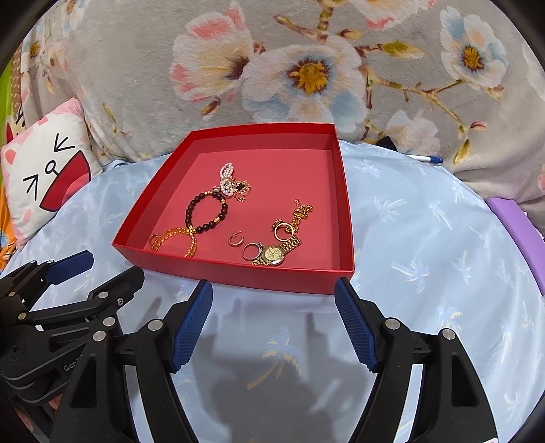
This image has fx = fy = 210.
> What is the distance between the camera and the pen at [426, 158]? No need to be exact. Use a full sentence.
In this image, the depth of the pen at [426, 158] is roughly 324 mm.
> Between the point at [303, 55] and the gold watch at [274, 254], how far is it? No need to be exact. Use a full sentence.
The point at [303, 55] lies at a distance from the gold watch at [274, 254] of about 302 mm.
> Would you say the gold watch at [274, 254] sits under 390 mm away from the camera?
Yep
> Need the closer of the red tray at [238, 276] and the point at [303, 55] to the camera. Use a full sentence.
In the comparison between the red tray at [238, 276] and the point at [303, 55], the closer to the camera is the red tray at [238, 276].
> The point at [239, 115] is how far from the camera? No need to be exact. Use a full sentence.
The point at [239, 115] appears at a camera distance of 364 mm.
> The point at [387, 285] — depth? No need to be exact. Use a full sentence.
Looking through the camera, the point at [387, 285] is about 181 mm away.
